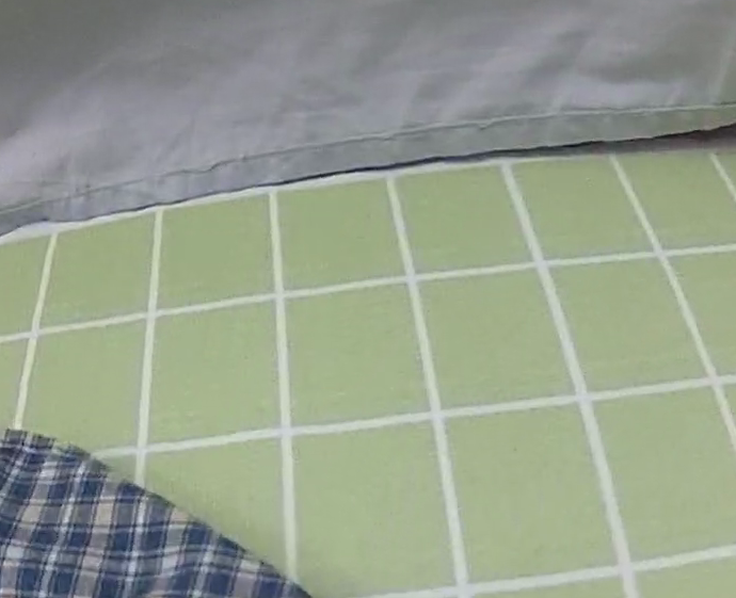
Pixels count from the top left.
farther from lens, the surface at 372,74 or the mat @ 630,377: surface at 372,74
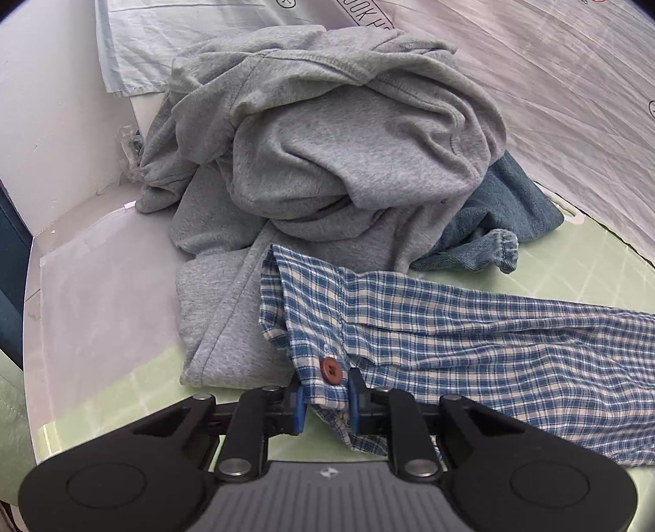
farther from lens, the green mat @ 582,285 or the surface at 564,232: surface at 564,232
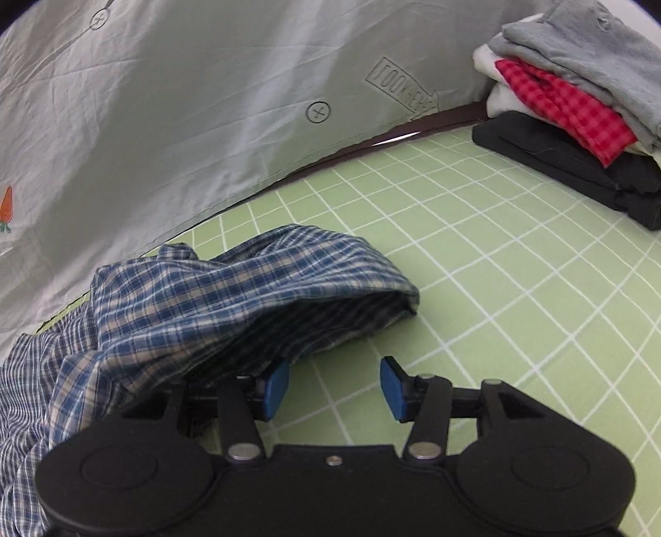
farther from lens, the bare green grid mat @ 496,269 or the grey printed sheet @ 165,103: grey printed sheet
